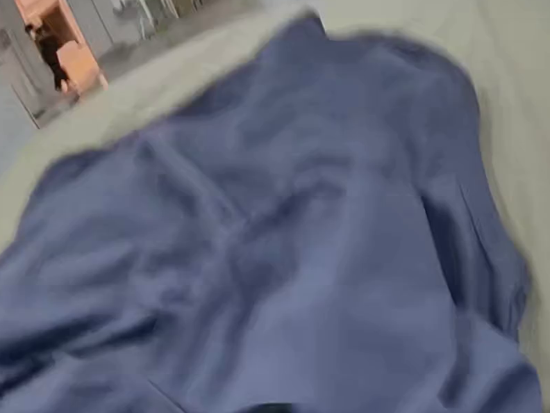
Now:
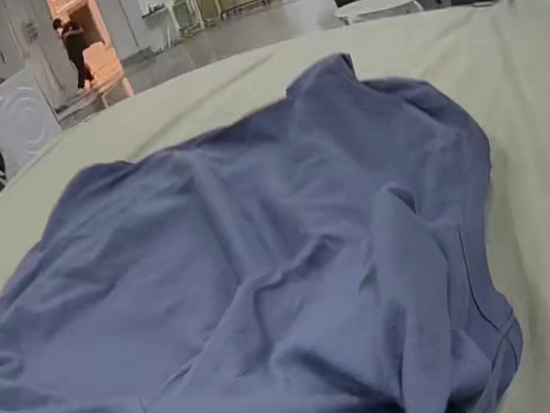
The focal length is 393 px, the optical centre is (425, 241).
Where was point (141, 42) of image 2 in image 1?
[115, 37]
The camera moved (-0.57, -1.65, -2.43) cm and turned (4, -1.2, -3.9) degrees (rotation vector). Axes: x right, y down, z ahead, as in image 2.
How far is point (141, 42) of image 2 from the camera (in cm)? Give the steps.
Same point in image 1: (115, 37)
Lens distortion: too large to triangulate
Estimated depth: about 513.0 cm
